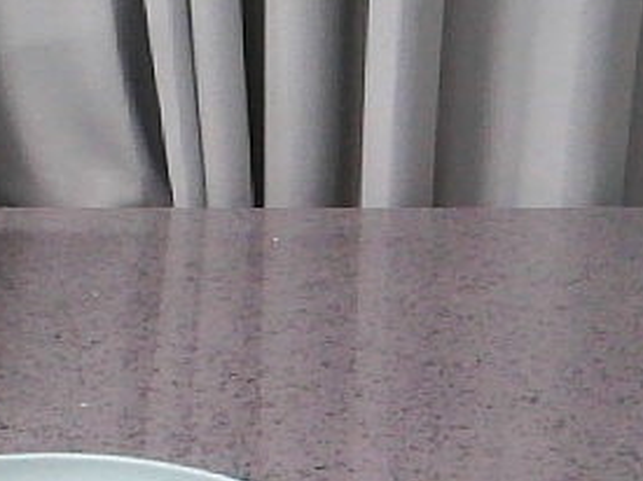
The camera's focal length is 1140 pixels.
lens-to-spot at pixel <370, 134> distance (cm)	67.2
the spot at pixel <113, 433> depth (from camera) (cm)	38.3
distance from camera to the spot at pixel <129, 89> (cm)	66.8
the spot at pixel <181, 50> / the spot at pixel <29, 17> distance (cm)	9.2
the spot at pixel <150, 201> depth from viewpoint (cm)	68.7
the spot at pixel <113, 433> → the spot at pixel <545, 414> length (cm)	15.1
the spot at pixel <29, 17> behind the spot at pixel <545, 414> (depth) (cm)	24.9
